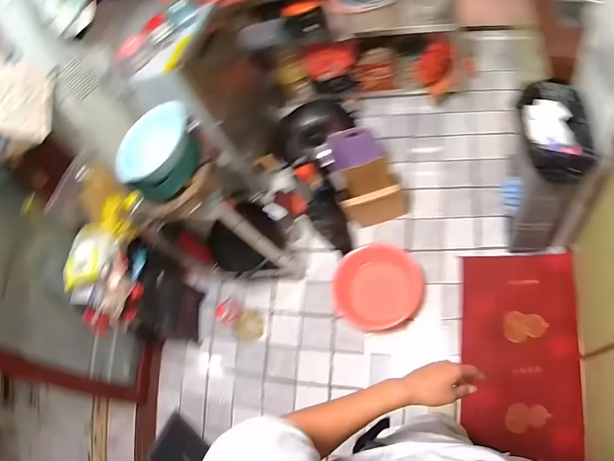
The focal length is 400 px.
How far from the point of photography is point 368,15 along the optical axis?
5.169 ft

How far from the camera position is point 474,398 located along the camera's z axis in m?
1.262

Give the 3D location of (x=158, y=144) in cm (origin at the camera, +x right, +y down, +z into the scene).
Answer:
(-43.6, -22.4, 106.9)

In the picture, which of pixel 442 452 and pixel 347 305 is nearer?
pixel 442 452

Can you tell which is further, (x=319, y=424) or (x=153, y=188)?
(x=153, y=188)

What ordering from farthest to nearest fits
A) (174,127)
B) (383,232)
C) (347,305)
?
(383,232)
(347,305)
(174,127)

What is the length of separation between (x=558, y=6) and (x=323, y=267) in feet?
4.462

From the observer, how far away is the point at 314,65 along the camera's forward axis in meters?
1.813

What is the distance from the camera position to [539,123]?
92.3 centimetres

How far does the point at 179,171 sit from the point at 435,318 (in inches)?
42.75

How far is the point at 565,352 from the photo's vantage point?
118.5 centimetres

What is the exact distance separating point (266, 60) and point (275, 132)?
0.371m

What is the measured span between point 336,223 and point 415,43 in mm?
880

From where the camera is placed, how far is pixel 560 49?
0.988 m

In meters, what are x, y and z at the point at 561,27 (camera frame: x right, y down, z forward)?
(0.812, -0.668, 0.980)

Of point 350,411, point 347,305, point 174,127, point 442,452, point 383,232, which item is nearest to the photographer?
point 442,452

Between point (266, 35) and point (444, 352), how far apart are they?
1.604 metres

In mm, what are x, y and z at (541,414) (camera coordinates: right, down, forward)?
(762, 694, 1120)

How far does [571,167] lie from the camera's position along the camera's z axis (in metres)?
0.850

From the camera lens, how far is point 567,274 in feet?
4.071

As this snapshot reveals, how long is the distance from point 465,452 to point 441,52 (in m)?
1.634

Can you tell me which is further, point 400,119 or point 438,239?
point 400,119

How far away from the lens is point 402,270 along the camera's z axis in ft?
4.624
